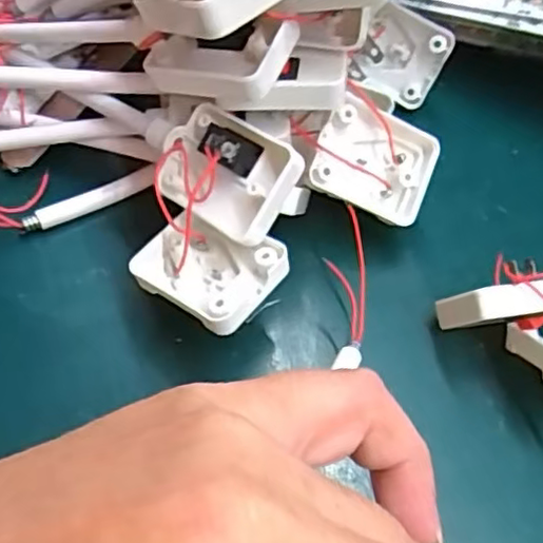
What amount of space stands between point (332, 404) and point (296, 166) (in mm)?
114

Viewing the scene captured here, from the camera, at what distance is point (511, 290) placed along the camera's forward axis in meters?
0.23

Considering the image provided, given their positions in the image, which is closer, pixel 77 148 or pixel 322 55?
pixel 322 55

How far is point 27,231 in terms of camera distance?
279 mm

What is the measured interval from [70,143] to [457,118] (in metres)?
0.18

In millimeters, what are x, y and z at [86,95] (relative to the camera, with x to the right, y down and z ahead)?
(-71, -68, 268)

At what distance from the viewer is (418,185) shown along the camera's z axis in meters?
0.28

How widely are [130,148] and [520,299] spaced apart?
0.542 feet

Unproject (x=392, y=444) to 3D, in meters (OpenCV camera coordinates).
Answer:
(0.026, 0.037, 0.143)

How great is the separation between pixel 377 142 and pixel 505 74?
0.356ft

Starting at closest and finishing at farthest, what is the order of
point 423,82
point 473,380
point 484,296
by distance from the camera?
point 484,296
point 473,380
point 423,82

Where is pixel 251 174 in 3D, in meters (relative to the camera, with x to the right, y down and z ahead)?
(-0.007, -0.034, 0.243)

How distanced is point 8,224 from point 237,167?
0.10 metres

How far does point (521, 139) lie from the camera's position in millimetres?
328

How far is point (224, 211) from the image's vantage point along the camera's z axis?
24.5 centimetres

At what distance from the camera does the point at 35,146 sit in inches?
11.19

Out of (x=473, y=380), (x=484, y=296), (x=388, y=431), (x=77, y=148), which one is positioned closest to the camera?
(x=388, y=431)

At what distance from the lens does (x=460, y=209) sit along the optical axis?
300 mm

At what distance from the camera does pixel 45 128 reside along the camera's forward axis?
278 millimetres

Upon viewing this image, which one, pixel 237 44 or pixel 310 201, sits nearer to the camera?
pixel 237 44

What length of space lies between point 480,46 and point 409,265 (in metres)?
0.13

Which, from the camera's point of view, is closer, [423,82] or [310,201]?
[310,201]

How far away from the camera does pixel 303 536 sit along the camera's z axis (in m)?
0.09
